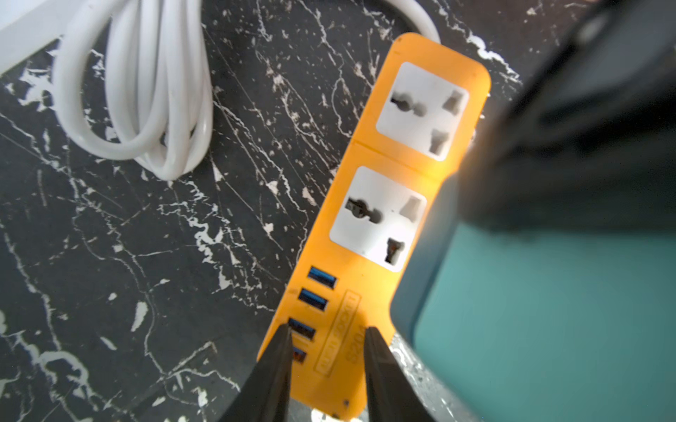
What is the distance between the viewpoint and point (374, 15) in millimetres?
124

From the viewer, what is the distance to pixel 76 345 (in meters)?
0.113

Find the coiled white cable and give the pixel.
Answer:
[153,109]

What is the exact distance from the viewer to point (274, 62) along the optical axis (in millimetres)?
122

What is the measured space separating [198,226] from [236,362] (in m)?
0.065

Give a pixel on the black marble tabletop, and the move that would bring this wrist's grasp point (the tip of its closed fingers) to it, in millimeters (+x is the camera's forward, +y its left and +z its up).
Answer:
[146, 256], offset (21, 91, 28)

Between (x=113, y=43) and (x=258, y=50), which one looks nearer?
(x=113, y=43)

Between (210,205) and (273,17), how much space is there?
0.317 feet

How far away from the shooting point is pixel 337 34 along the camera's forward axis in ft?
0.404

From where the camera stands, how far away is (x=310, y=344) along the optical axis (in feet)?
0.269

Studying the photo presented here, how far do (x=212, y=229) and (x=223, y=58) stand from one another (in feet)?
0.268

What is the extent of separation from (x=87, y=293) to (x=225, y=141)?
9.6 cm

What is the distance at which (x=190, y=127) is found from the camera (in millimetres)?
103

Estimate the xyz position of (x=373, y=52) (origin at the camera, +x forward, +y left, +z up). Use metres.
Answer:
(0.123, -0.022, 0.076)

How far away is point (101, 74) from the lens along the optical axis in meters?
0.119

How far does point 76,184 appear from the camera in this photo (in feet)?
0.382

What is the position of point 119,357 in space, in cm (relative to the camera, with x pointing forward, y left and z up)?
(11.4, 10.2, -6.8)

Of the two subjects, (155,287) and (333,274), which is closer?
(333,274)
